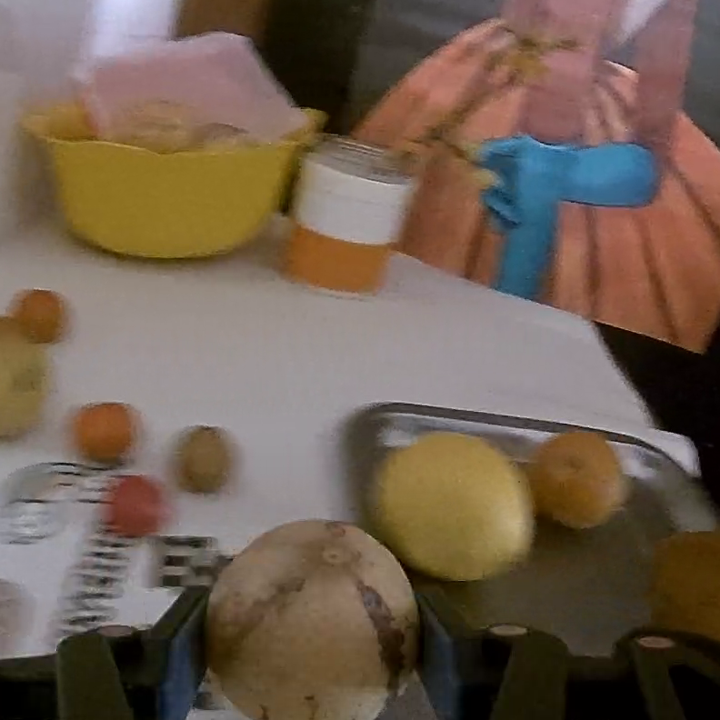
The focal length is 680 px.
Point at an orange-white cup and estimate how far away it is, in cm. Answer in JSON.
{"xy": [347, 226], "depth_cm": 45.2}
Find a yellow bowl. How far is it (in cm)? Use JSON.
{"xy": [170, 195], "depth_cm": 40.3}
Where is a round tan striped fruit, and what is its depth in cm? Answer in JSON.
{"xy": [313, 623], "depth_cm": 12.5}
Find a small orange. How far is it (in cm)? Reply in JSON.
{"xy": [578, 478], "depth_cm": 29.0}
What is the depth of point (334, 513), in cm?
28.5
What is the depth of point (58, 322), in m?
0.343
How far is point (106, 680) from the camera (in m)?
0.087
